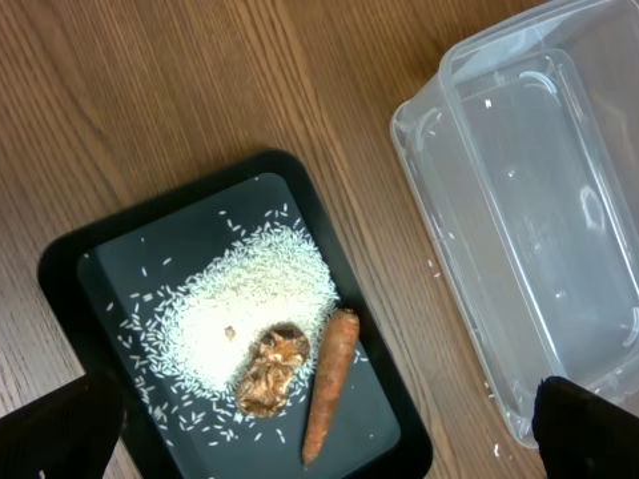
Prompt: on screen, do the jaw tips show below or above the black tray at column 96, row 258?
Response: below

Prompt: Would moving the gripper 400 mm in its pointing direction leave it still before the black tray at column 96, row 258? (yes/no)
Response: no

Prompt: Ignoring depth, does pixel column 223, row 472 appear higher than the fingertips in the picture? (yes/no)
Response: no

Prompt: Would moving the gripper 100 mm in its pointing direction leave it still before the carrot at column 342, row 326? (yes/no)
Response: yes

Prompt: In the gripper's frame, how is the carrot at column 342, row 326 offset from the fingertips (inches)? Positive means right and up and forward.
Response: [0.4, -5.1, 7.6]

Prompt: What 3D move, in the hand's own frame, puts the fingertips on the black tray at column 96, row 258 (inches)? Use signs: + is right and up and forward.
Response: [-6.6, -3.0, 7.9]

